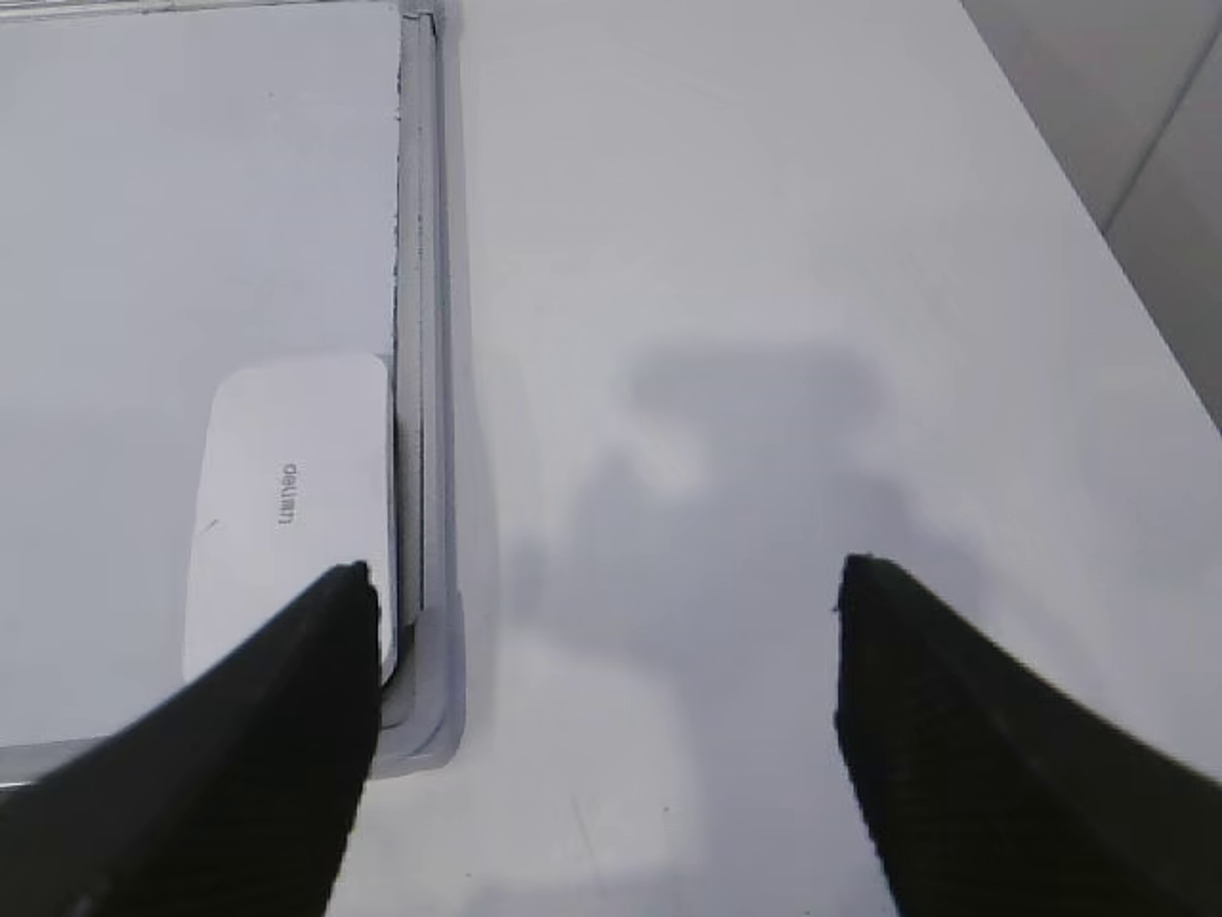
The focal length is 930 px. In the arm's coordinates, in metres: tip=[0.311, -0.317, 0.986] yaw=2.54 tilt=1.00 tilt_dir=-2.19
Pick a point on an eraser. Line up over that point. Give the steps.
Eraser: at (289, 507)
Going straight down, the gripper lands at: (582, 859)
Offset right in the image ≈ -0.096 m
Offset up in the image ≈ 0.100 m
Image right, in the arm's axes = (cos(yaw), sin(yaw)) = (cos(2.54), sin(2.54)) = (-0.824, 0.566)
Image up, in the arm's axes = (-sin(yaw), cos(yaw)) = (-0.566, -0.824)
Move = offset right × image right + offset up × image up = -0.096 × (-0.824, 0.566) + 0.100 × (-0.566, -0.824) = (0.023, -0.137) m
New position = tip + move = (0.311, -0.317) + (0.023, -0.137) = (0.334, -0.454) m
Distance to move = √(0.023² + (-0.137)²) = 0.139 m
Lined up already (within 0.02 m)? 0.139 ≥ 0.02, so no
